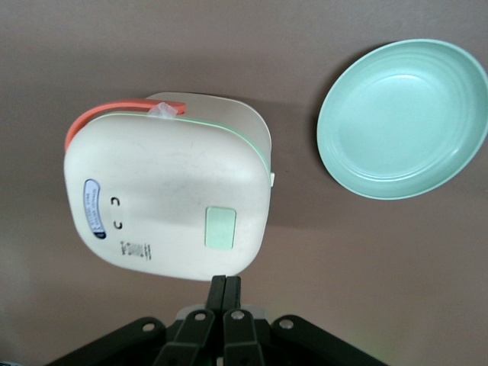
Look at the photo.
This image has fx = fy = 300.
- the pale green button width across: 2.5 centimeters
